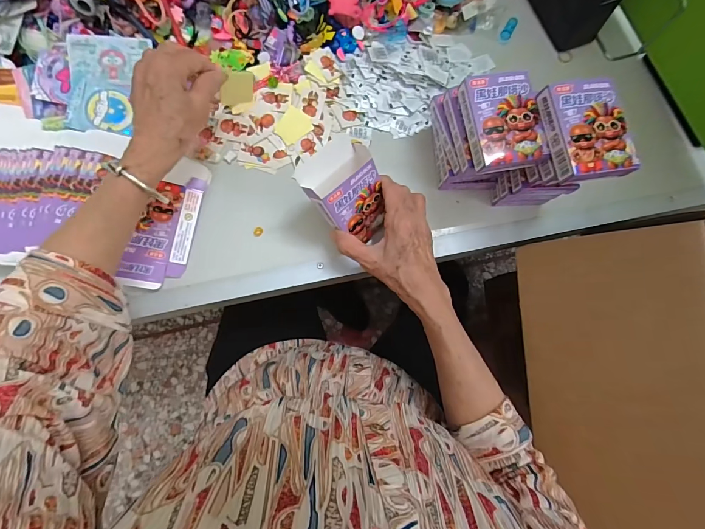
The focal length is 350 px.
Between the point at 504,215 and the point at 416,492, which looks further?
the point at 504,215

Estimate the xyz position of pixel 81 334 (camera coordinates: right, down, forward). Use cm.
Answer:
(-21.8, 5.6, 28.4)

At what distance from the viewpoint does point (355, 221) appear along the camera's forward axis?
0.375 m

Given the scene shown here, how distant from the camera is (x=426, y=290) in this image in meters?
0.342

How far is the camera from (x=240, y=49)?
1.437 ft

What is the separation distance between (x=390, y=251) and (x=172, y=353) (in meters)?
0.880

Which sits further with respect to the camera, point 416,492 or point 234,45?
point 234,45

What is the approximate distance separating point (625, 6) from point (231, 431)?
704 mm

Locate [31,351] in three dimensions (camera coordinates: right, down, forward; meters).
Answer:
(-0.229, 0.062, 0.252)

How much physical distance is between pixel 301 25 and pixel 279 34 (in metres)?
0.031

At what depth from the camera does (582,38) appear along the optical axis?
47.0 centimetres

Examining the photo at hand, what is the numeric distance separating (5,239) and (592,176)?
1.872 feet

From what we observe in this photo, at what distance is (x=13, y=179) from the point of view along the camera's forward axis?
36.7 cm

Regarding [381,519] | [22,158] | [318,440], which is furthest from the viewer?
[22,158]

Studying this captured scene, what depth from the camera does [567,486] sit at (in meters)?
0.430

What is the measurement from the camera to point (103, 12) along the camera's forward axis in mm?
409

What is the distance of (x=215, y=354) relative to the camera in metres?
0.544

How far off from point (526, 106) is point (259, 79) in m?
0.308

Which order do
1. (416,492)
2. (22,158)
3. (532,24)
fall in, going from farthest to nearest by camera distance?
(532,24), (22,158), (416,492)

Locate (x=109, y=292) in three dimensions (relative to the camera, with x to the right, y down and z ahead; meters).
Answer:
(-0.204, 0.024, 0.296)

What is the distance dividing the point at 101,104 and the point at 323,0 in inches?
11.63

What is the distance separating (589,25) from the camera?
18.06 inches

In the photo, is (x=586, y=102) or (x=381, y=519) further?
(x=586, y=102)
